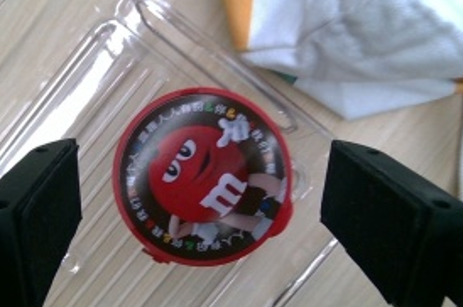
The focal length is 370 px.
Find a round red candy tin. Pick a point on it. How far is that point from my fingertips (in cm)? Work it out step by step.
Where the fingertips would meet: at (210, 187), depth ≈ 11.4 cm
Round red candy tin: at (201, 174), depth ≈ 12.9 cm
Forward = object depth - fingertip depth = 12.9 - 11.4 = 1.5 cm
Right of the fingertips ≈ -0.2 cm
Down from the fingertips ≈ -0.4 cm
Distance = √(forward² + right² + down²) = √(1.5² + (-0.2)² + (-0.4)²) = 1.6 cm
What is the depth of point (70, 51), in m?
0.217
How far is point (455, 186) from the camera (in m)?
0.202
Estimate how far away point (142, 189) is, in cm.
13.1
